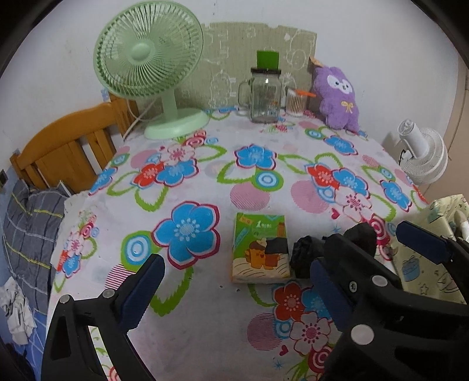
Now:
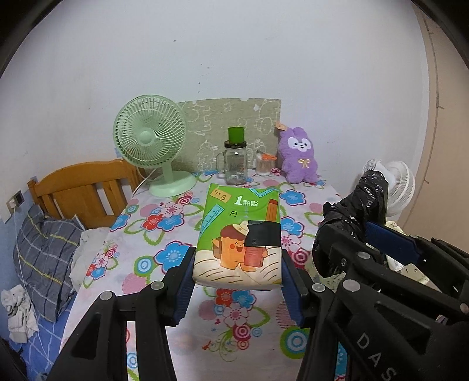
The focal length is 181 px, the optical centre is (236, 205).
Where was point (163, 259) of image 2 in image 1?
[170, 237]
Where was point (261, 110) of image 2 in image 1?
[293, 41]
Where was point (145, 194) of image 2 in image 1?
[139, 139]
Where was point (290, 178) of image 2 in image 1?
[330, 122]
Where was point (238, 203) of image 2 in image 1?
moved
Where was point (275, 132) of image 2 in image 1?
[308, 68]
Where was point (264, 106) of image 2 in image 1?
[297, 37]
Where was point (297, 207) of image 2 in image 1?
[350, 157]
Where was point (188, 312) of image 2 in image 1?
[228, 339]
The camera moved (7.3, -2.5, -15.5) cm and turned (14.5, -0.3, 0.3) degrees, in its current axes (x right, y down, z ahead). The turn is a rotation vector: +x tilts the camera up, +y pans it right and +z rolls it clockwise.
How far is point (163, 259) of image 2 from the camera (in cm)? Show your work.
In image 1: (170, 237)
Lens distortion: too large to triangulate
Estimated depth ≈ 34.1 cm
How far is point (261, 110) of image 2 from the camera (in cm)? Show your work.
In image 1: (293, 41)
Lens distortion: too large to triangulate
Estimated depth ≈ 60.4 cm
